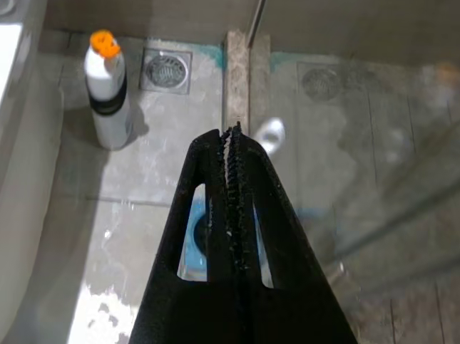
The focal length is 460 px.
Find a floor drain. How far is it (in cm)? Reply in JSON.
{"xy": [165, 63], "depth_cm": 94.4}
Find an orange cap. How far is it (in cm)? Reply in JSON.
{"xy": [105, 45], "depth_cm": 63.2}
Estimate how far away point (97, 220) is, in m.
0.804
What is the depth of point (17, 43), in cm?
45.4
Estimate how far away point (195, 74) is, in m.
0.940
